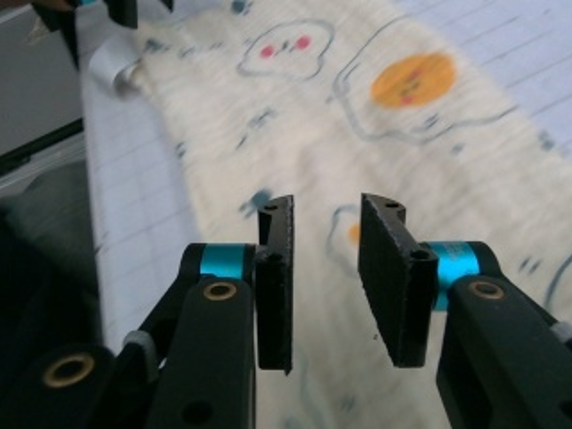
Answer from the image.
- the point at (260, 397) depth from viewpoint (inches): 5.0
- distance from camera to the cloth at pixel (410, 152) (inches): 6.6
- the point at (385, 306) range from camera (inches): 3.4
